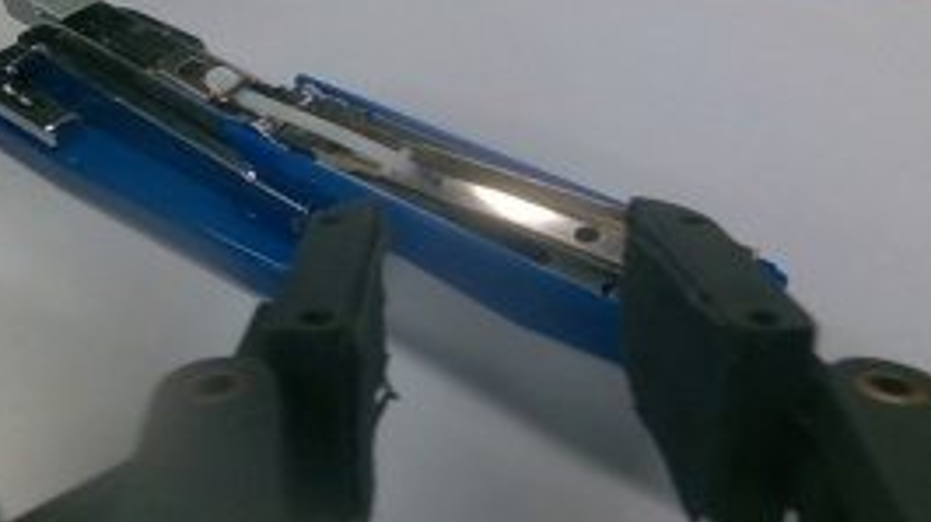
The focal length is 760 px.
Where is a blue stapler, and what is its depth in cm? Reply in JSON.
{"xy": [211, 152], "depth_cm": 17.5}
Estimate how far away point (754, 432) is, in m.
0.070
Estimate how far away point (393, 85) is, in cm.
23.0
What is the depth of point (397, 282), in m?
0.172
